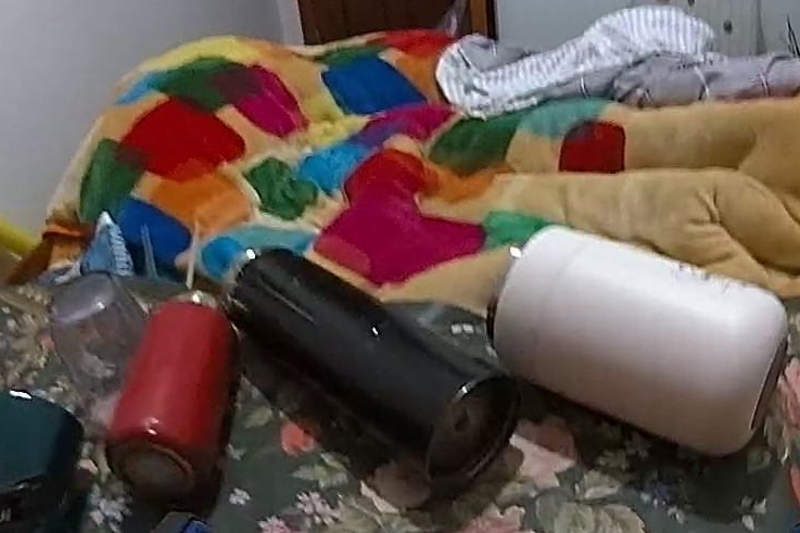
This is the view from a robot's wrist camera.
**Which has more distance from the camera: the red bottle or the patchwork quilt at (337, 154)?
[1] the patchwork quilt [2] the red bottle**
[1] the patchwork quilt

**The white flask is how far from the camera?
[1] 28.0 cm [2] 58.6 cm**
[1] 28.0 cm

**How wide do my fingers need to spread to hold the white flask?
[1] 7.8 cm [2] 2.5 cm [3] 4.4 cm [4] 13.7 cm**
[1] 7.8 cm

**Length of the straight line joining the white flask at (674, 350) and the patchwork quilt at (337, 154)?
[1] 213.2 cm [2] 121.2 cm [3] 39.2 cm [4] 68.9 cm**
[4] 68.9 cm

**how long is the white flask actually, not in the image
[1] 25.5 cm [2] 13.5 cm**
[2] 13.5 cm

